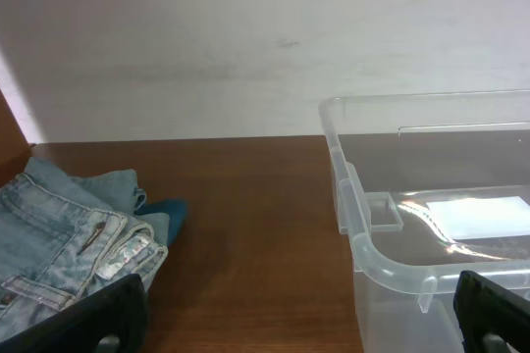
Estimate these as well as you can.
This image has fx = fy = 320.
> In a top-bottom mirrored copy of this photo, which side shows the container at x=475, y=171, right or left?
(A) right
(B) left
A
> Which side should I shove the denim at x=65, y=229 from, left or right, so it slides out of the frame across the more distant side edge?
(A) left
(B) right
A
